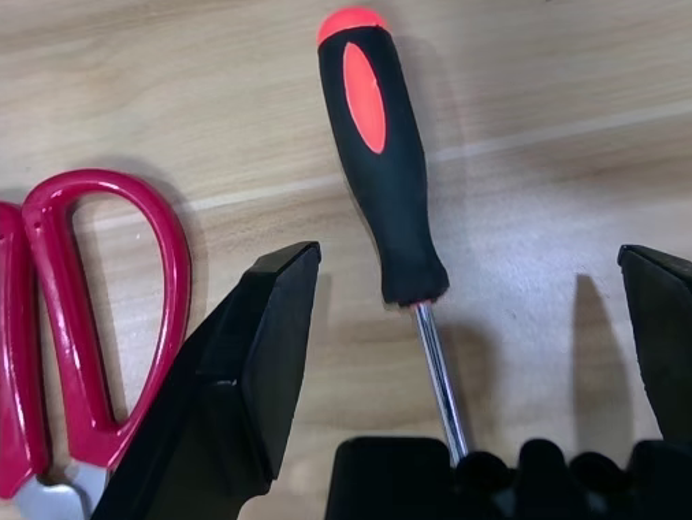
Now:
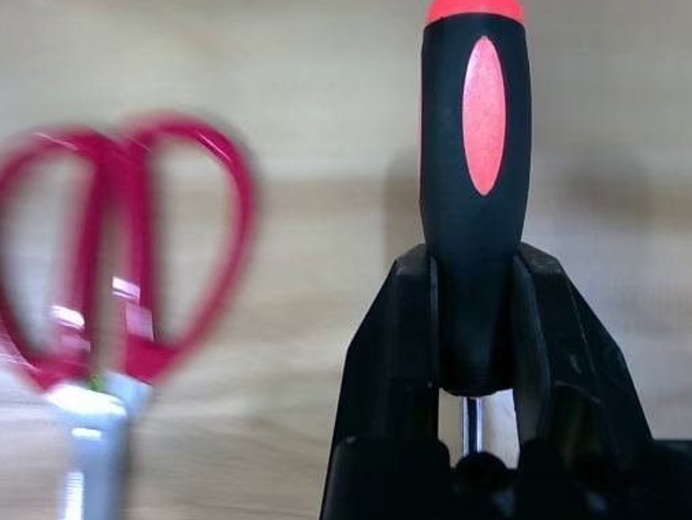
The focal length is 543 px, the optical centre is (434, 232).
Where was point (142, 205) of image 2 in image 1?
[70, 275]
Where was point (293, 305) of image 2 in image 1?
hidden
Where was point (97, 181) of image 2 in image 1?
[21, 257]
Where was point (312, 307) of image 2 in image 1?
hidden
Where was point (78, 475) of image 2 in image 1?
out of view
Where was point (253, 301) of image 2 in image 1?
hidden
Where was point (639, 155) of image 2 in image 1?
[605, 118]
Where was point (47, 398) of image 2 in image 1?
[7, 500]
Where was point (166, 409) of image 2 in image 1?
hidden
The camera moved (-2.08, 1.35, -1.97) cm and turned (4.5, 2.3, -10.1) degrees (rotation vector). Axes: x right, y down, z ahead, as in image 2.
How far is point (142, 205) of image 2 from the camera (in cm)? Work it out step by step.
Same point in image 1: (70, 275)
Lens distortion: small
With the camera's turn undone = (70, 275) rotated by (-4.5, -2.3, 10.1) degrees = (30, 251)
Disparity in x = 30 − 142 = -112 px
Pixels from centre = 30 − 434 = -404 px
Depth = (focal length × move right − pixels from centre × move ahead) / disparity = (543 × (-2.08) − (-404) × (-1.97)) / (-112) = (-1129.44 − 795.88) / (-112) = -1925.32 / (-112) = 17.2 cm
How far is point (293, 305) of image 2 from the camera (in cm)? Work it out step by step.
Same point in image 1: hidden, so can't triangulate
Depth ≈ 16.3 cm
